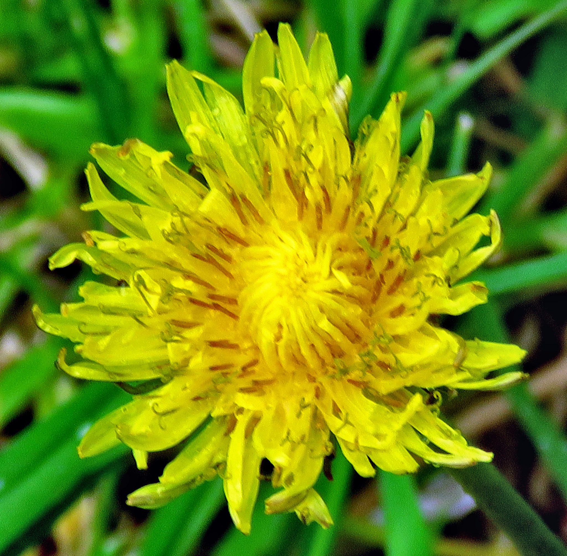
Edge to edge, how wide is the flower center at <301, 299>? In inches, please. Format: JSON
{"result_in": 0.4}

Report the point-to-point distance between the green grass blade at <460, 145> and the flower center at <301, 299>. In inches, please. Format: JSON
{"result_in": 1.0}

